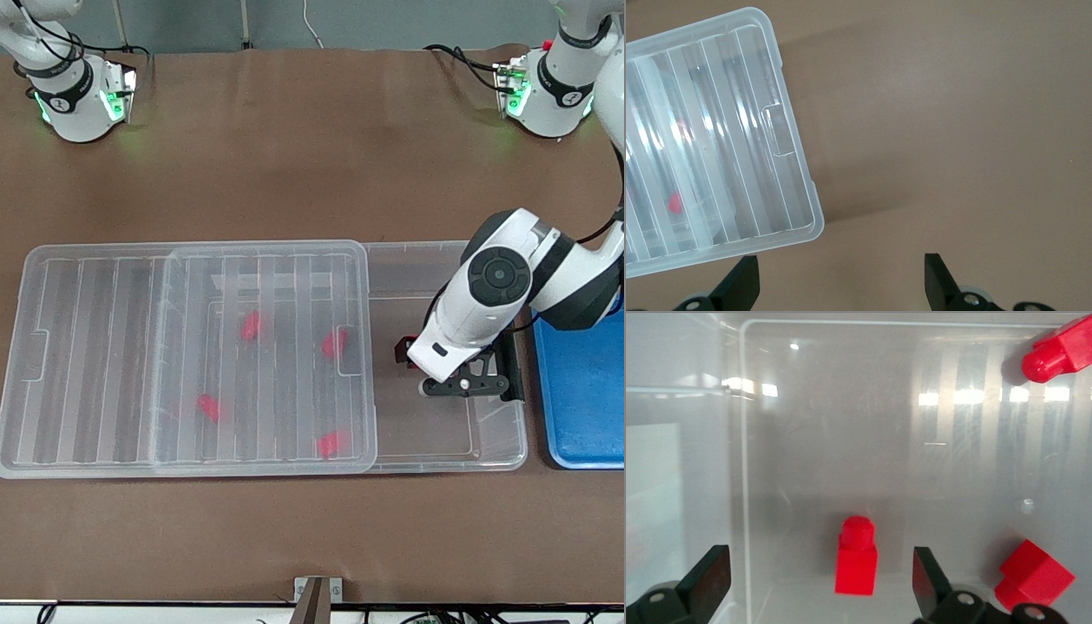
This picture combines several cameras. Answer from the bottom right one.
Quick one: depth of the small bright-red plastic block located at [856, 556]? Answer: Roughly 23.9 cm from the viewpoint.
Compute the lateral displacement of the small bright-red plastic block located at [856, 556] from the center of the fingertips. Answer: Approximately 2.2 cm to the right.
